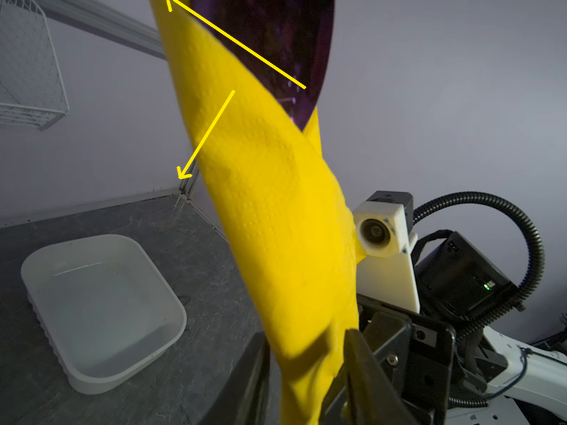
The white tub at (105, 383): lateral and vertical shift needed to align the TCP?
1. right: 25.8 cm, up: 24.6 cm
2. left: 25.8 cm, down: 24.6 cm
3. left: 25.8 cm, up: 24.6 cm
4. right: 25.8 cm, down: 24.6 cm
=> 2. left: 25.8 cm, down: 24.6 cm
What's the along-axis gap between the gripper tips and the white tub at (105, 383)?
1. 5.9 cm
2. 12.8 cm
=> 2. 12.8 cm
